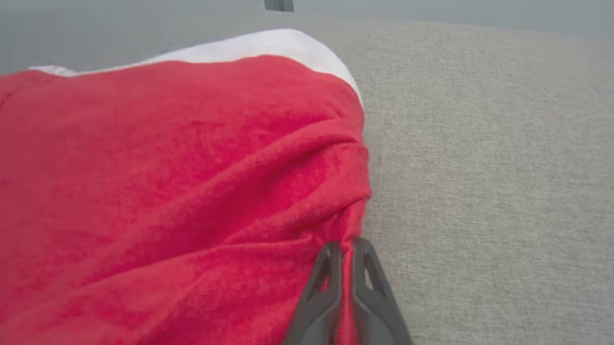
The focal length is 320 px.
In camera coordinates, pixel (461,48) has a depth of 26.2 centimetres.
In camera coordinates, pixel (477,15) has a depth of 55.4 centimetres.
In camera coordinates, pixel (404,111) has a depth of 19.7 centimetres.
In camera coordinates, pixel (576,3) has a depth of 50.2 centimetres.
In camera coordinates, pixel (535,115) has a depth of 19.3 centimetres.
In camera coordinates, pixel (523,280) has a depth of 11.8 centimetres.
